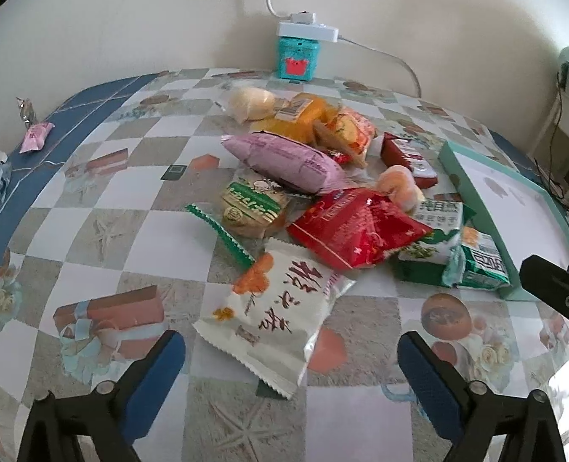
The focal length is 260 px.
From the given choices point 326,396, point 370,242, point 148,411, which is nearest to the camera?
point 148,411

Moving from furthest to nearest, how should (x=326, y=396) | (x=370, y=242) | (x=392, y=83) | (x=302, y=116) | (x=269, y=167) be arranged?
(x=392, y=83), (x=302, y=116), (x=269, y=167), (x=370, y=242), (x=326, y=396)

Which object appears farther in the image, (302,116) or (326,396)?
(302,116)

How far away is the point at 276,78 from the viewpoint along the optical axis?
17.97 inches

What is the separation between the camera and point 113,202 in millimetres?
205

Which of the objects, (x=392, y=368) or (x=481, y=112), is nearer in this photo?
(x=392, y=368)

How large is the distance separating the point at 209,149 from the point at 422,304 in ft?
0.833

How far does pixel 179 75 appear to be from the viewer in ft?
1.486

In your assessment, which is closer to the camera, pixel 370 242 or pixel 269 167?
pixel 370 242

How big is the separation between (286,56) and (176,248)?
436 millimetres

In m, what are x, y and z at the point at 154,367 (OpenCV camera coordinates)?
(-0.048, 0.048, 0.076)

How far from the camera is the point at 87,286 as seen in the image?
149 millimetres

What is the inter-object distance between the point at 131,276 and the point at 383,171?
0.880 ft

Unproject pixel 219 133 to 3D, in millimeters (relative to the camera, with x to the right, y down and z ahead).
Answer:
(-78, -119, 290)

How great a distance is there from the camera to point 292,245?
6.87 inches

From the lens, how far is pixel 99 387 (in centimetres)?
5.6

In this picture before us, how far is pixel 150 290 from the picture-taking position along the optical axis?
0.155m

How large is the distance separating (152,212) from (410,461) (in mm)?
265

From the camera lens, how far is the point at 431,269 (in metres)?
0.157

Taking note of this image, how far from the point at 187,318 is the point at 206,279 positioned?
31 millimetres

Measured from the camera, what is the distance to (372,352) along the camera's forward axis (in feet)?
0.468

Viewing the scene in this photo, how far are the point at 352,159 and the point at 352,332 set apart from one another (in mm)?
177

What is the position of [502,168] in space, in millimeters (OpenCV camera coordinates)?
(361, -117, 309)
